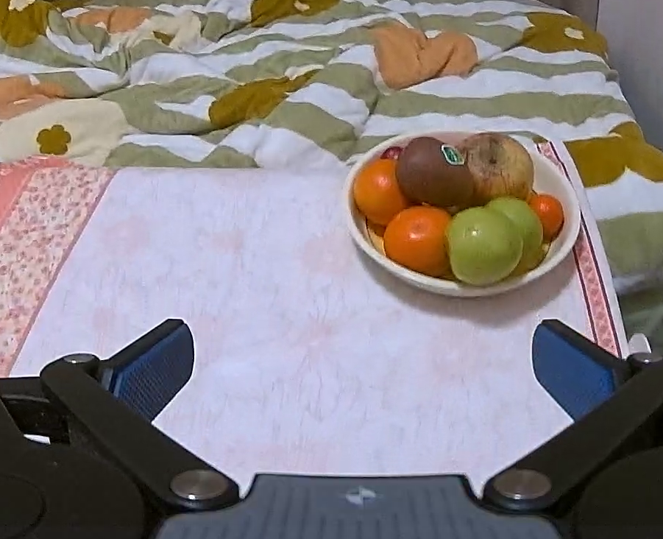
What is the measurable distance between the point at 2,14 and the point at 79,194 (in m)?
0.92

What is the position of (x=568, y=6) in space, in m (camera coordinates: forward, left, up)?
(1.351, -0.685, 0.743)

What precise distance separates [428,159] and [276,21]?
94.3 cm

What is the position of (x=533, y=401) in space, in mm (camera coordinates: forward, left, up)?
(351, -136, -93)

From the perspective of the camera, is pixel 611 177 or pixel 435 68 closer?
pixel 611 177

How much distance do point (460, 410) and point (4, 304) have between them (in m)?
0.39

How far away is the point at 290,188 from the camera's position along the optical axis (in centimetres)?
51.5

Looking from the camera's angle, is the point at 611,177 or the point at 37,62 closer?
the point at 611,177

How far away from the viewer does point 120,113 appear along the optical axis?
0.92m

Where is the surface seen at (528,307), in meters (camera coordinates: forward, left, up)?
(0.404, -0.150, -0.032)

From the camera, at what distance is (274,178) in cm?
52.6

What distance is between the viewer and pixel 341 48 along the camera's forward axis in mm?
1046

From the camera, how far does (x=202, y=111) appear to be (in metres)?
0.93

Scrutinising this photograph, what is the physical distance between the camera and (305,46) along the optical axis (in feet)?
3.50

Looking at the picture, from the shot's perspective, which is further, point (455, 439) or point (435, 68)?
point (435, 68)

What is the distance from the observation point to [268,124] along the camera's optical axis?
0.82 m

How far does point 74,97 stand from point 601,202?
1.00 meters

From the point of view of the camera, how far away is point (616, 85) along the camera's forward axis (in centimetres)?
91.8

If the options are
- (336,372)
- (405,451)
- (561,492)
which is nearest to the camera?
(561,492)

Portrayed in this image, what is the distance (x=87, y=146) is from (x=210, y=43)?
0.44m

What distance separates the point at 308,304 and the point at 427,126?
57.1 cm

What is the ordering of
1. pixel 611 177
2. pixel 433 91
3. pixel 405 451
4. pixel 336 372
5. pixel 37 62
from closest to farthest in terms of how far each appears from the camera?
pixel 405 451
pixel 336 372
pixel 611 177
pixel 433 91
pixel 37 62

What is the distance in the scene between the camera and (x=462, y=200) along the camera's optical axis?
411mm
